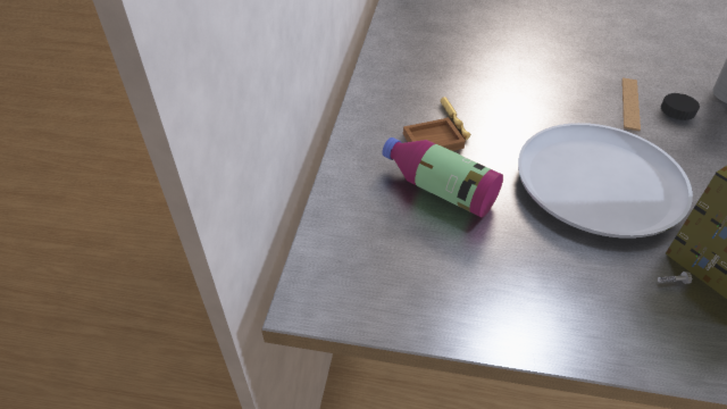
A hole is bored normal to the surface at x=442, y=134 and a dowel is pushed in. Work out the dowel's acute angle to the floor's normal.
Approx. 0°.

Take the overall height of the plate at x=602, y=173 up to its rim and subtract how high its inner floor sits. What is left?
Approx. 17 mm.

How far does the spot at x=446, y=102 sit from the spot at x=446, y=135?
Approx. 80 mm.

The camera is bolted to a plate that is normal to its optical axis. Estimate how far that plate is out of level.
Approx. 45°.

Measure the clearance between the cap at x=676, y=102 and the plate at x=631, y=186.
Approx. 118 mm.

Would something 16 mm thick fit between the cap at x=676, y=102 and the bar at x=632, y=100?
Yes.

